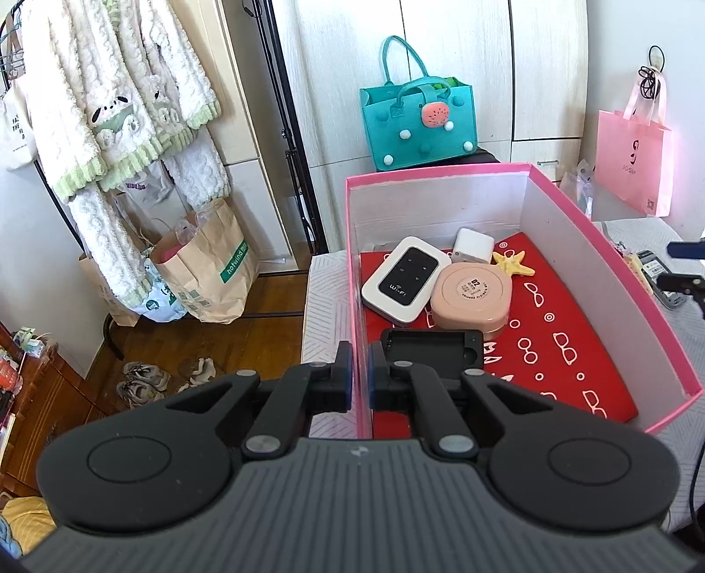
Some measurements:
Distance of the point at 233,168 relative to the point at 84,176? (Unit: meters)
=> Approximately 0.642 m
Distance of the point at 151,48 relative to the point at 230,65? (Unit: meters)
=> Approximately 0.281 m
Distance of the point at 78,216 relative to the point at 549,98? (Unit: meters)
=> Approximately 1.431 m
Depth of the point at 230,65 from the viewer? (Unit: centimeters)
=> Approximately 82.9 cm
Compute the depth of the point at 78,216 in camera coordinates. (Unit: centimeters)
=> Approximately 54.1 cm
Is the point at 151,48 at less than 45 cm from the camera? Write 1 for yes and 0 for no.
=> 0
